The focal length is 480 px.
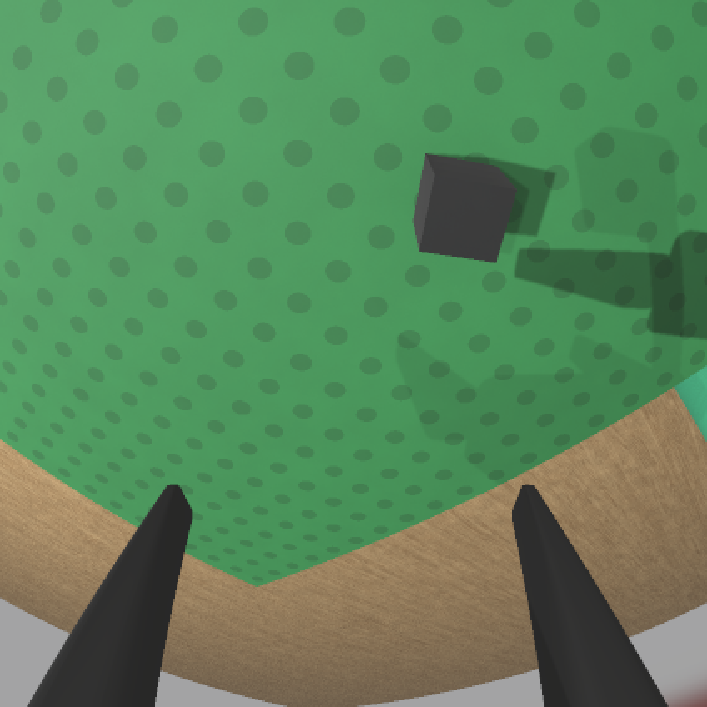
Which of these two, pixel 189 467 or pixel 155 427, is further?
pixel 189 467

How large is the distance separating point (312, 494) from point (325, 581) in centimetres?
195.6

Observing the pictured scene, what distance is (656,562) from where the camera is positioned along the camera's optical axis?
6.719ft

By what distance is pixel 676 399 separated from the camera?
128.9cm

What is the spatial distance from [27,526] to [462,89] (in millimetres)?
2703

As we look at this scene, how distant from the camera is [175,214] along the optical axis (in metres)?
0.212

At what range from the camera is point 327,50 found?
166 millimetres

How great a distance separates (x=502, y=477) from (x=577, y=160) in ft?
0.749

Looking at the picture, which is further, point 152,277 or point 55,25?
point 152,277

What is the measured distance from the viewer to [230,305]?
0.802 ft

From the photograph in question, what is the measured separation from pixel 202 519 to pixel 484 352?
275mm

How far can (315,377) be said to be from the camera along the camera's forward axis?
27.4 cm

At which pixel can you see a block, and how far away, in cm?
[462,209], 17.5 cm

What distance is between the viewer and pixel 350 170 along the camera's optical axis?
0.652 ft

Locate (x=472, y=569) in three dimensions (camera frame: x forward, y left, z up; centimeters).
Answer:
(196.2, -53.4, -97.9)

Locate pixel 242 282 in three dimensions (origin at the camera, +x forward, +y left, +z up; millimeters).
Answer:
(236, 56, 36)

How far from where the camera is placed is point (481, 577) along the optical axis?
6.636 ft

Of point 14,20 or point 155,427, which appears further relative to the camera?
point 155,427
